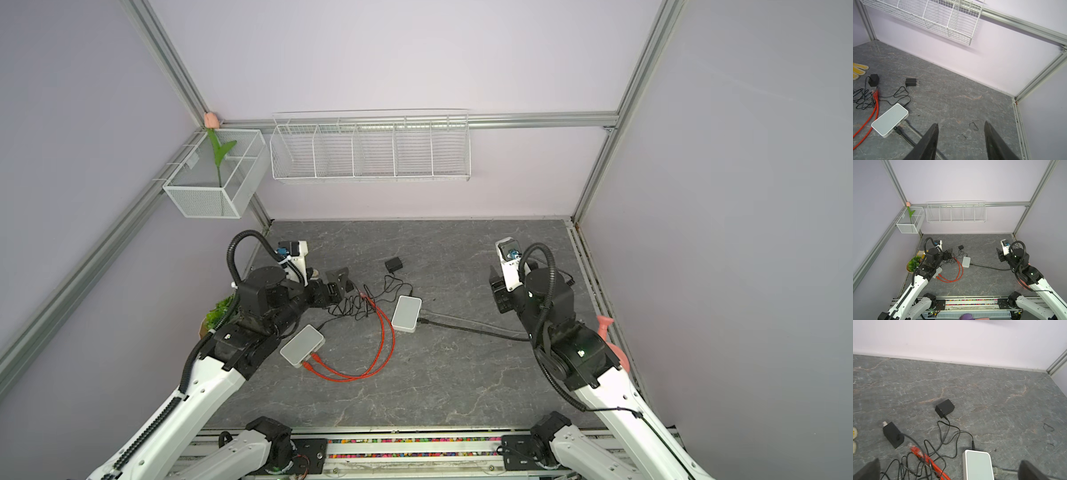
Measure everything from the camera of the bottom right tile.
end effector tip to the black block power adapter near (893, 437) distance ... 27.4 cm.
